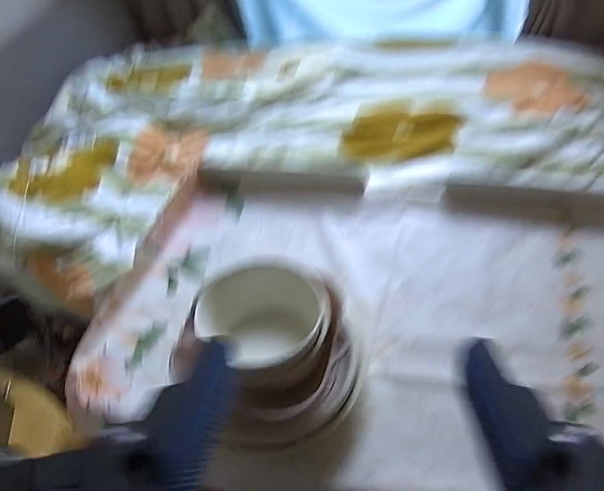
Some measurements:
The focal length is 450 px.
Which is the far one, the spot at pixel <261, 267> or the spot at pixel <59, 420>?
spot at pixel <59, 420>
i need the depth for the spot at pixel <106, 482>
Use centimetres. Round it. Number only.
7
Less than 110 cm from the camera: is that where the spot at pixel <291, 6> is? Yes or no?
No
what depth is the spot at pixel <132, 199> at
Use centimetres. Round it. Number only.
102
